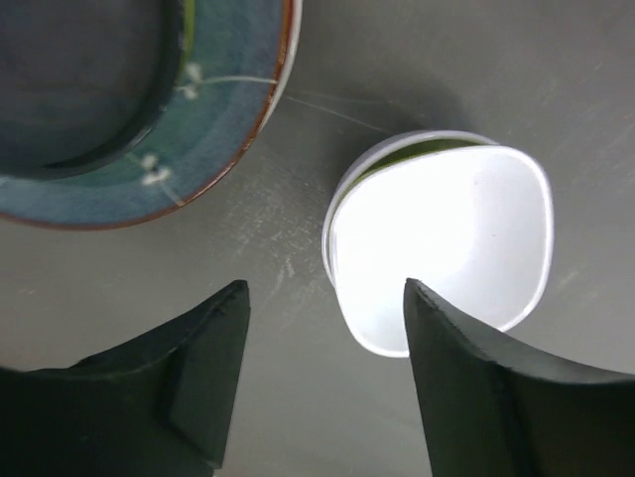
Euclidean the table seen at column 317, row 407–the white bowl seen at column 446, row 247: 0.183 m
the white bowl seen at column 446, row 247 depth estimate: 0.239 m
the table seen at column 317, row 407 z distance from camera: 0.329 m
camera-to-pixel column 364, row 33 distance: 0.196 m
